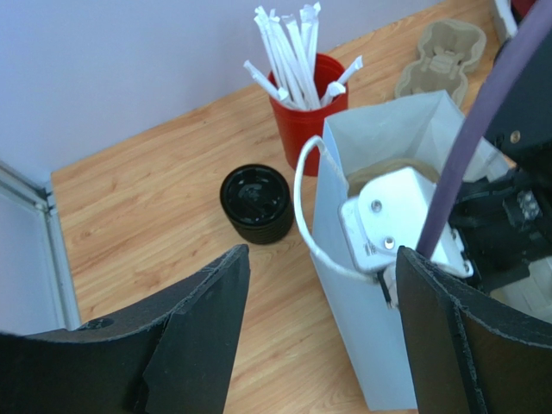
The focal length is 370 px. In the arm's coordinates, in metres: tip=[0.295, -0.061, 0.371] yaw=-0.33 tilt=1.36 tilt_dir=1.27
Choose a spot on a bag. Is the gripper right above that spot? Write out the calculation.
Bag: pixel (401, 129)
Where the gripper would land: (350, 359)
Error right in the picture: about 0.056 m
Error up in the picture: about 0.165 m
Picture right, in the arm's axes = (cos(yaw), sin(yaw)) = (cos(-0.33), sin(-0.33)) = (0.946, -0.324)
Picture up, in the arm's axes = (-sin(yaw), cos(yaw)) = (0.324, 0.946)
Move = error right * picture right + error up * picture up = 0.056 * (0.946, -0.324) + 0.165 * (0.324, 0.946) = (0.106, 0.138) m
New position = tip + move = (0.295, -0.061) + (0.106, 0.138) = (0.401, 0.077) m
Length of the move = sqrt(0.106^2 + 0.138^2) = 0.174 m
Lined up (within 0.02 m)? 0.174 >= 0.02, so no
